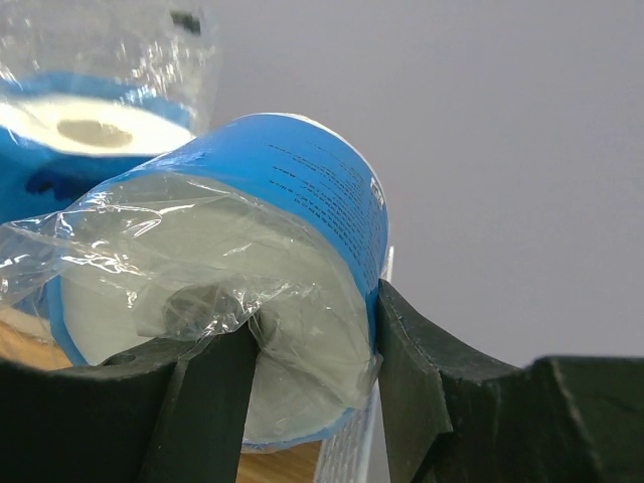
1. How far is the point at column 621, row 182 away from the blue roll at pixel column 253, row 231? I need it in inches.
Around 13.5 in.
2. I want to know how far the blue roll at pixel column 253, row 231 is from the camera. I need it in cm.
I'd estimate 10.8 cm.
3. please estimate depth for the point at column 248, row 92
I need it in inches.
13.7 in, roughly.
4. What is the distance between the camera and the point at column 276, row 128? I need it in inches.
About 5.6 in from the camera.
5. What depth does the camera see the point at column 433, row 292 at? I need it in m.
Maybe 0.400 m.
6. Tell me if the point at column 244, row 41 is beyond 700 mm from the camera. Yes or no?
No
